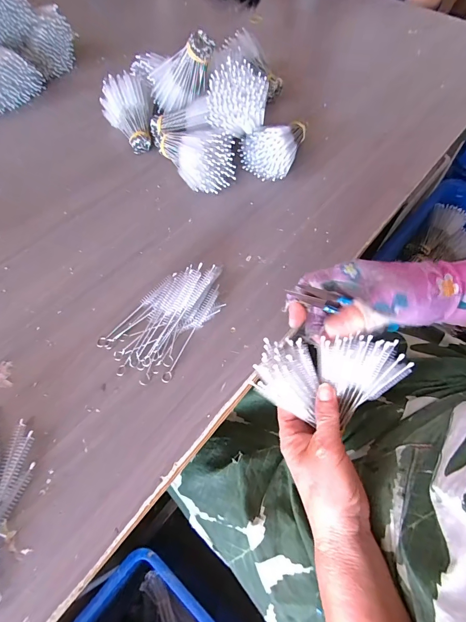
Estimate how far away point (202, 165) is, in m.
0.428
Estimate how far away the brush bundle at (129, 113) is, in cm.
51.2
